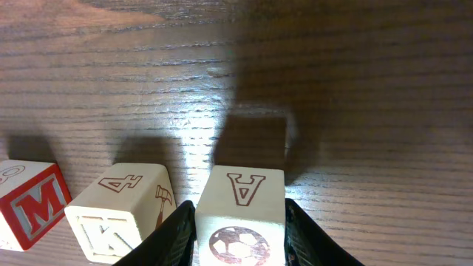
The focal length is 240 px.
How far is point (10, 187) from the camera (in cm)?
10.4
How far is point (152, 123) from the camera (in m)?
0.103
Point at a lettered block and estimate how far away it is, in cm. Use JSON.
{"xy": [240, 211], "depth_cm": 8.0}
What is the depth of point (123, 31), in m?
0.088
